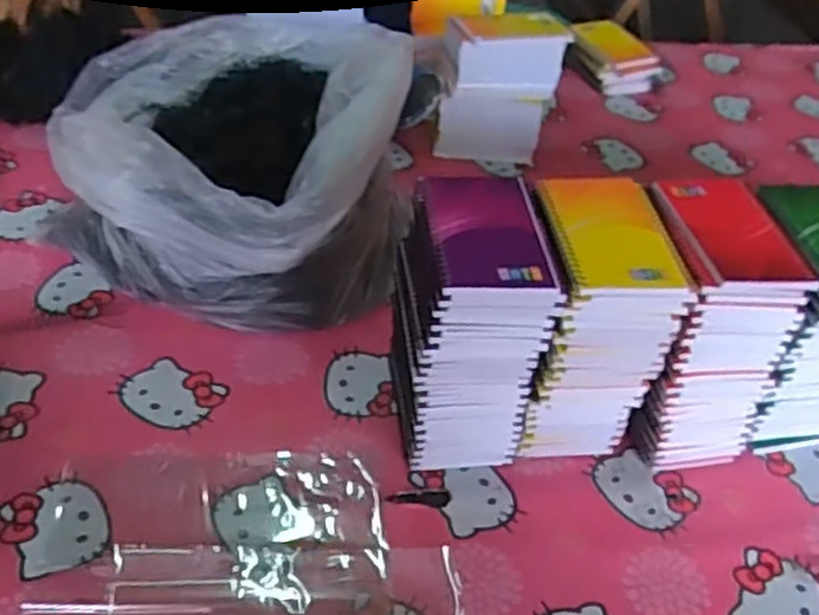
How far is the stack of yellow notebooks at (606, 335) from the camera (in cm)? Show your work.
Edges: (618, 178), (599, 455)
Physical size ≈ 23.0 cm
Apparent size = √((618 − 599)² + (455 − 178)²) = 278 px
Focal length ≈ 800 px
Depth = focal length × physical size ÷ apparent size = 800 × 23.0 ÷ 278 = 66.2 cm
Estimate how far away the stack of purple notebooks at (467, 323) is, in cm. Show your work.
Edges: (477, 177), (477, 465)
Physical size ≈ 23.2 cm
Apparent size = 465 − 177 = 288 px
Depth = focal length × physical size ÷ apparent size = 800 × 23.2 ÷ 288 = 64.4 cm
